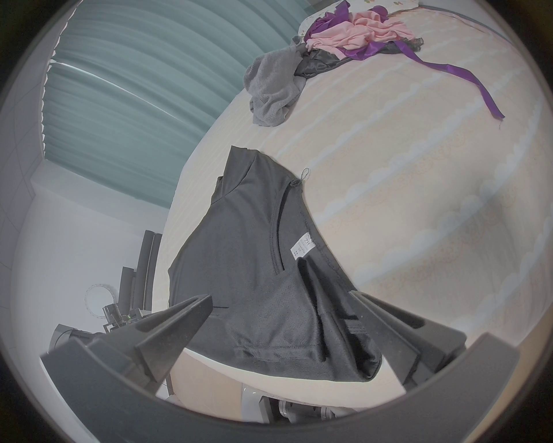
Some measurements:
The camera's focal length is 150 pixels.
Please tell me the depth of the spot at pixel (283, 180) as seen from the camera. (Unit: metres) Looks like 0.216 m.
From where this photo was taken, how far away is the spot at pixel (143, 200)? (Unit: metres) 2.161 m or so.
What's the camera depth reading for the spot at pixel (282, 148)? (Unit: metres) 0.258 m.
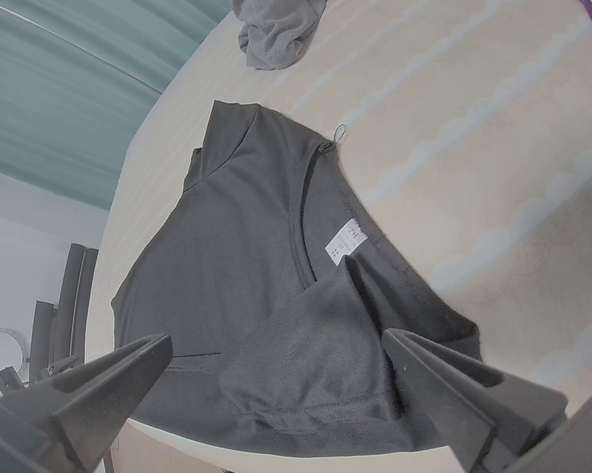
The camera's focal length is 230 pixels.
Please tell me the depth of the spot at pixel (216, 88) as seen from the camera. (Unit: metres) Looks like 0.455 m.
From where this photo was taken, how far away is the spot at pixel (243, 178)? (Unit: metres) 0.261 m or so.
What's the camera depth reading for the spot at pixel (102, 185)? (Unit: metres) 1.974 m.
